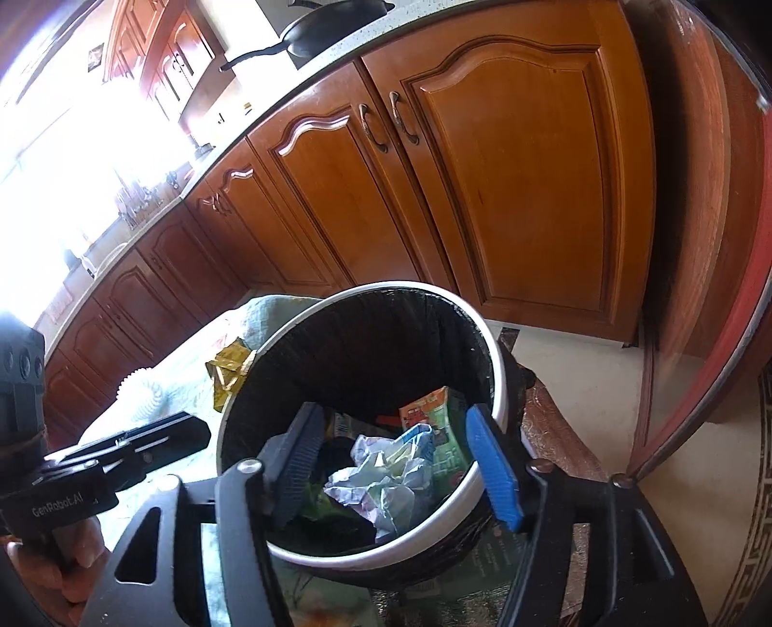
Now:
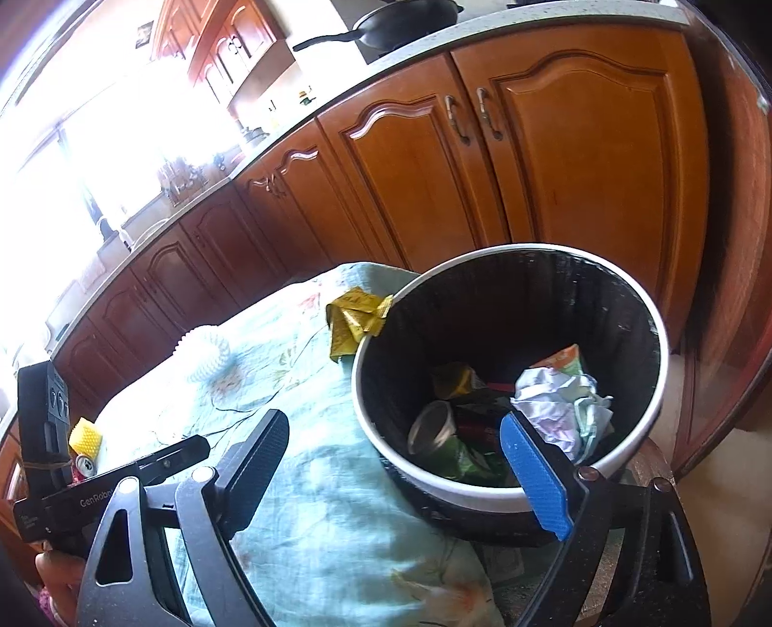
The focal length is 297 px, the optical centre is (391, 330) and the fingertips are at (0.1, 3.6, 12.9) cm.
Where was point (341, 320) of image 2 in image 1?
[217, 375]
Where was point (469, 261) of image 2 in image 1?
[332, 305]
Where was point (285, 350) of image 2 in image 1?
[197, 393]
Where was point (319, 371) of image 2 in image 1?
[211, 418]
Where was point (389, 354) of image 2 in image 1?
[260, 405]
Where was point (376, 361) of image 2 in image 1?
[245, 414]
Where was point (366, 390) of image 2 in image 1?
[227, 445]
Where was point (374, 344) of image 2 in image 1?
[241, 400]
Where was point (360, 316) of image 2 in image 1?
[227, 374]
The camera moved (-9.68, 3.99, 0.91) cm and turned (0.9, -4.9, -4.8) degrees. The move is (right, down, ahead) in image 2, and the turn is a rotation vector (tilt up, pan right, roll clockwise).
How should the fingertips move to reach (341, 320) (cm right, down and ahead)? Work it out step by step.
Match in image 1: (217, 375)
Lens distortion: too large to triangulate
Estimated depth ≈ 23.6 cm
Right of the camera = (x - centre x) · depth / focal length = (341 - 391) · 23.6 / 297 = -4.0 cm
Down from the camera = (y - centre y) · depth / focal length = (320 - 330) · 23.6 / 297 = -0.8 cm
Offset = (right, down, depth) - fingertips = (-4.0, -0.8, 23.6) - (0.1, 3.6, 12.9) = (-4.1, -4.4, 10.7) cm
Between the fingers? no
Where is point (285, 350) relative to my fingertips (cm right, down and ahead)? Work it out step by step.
Match in image 1: (197, 393)
Lens distortion: too large to triangulate
Estimated depth ≈ 29.8 cm
Right of the camera ≈ -11.1 cm
Down from the camera ≈ 2.1 cm
Offset = (right, down, depth) - fingertips = (-11.1, 2.1, 29.8) - (0.1, 3.6, 12.9) = (-11.2, -1.5, 16.9) cm
Between the fingers? no
